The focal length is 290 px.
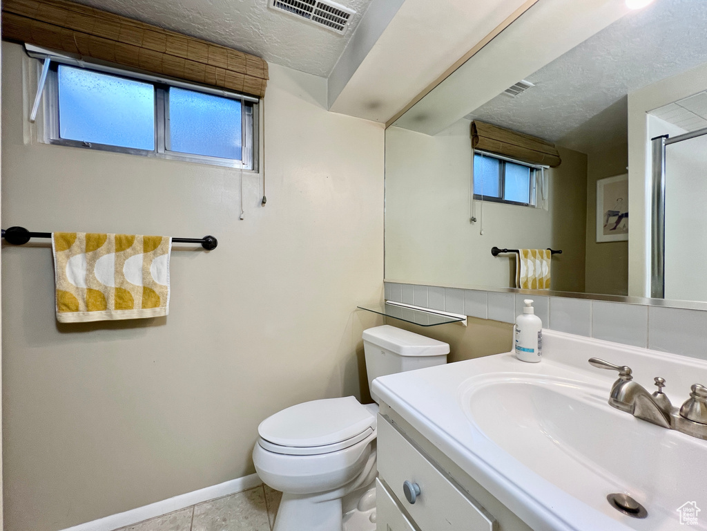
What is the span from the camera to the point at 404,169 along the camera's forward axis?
5.28 ft

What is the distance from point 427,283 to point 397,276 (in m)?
0.25

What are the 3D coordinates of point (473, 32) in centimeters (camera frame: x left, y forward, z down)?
(-43, 104, -84)

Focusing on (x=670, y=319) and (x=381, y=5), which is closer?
(x=670, y=319)

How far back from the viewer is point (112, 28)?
112cm

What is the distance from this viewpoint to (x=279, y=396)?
4.80 ft

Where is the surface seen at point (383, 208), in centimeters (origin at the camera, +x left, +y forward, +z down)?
(-18, 169, -33)

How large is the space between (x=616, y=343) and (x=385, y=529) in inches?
27.9

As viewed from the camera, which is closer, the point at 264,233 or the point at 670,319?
the point at 670,319

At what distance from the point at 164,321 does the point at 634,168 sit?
5.56ft

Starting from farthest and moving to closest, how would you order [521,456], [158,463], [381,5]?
[158,463] > [381,5] > [521,456]

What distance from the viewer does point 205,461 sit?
1.33m

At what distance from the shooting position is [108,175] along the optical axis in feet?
3.85

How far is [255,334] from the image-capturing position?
1407 mm

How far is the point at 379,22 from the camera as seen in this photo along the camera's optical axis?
104cm

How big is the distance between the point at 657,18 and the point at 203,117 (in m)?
1.61

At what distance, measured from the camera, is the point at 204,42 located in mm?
1254

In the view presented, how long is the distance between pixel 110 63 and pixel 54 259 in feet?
2.72

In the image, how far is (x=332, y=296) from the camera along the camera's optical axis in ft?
5.13

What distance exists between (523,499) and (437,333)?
987 mm

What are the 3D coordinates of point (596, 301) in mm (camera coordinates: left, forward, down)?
(-641, 767, 94)

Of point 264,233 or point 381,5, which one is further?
point 264,233

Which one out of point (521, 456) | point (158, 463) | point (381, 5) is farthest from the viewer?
point (158, 463)
